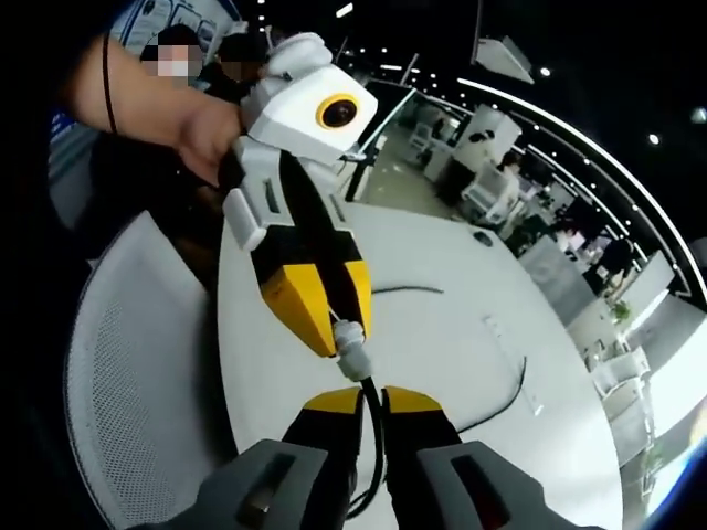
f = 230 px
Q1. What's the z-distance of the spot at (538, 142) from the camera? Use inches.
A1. 138.1 in.

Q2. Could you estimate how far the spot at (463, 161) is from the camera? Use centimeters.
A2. 300.2 cm.

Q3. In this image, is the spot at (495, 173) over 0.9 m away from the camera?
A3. Yes.

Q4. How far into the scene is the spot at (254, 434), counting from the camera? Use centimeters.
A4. 21.6 cm.

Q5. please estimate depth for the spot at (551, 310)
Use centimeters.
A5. 80.7 cm.

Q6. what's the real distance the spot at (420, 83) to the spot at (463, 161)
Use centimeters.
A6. 290.0 cm.

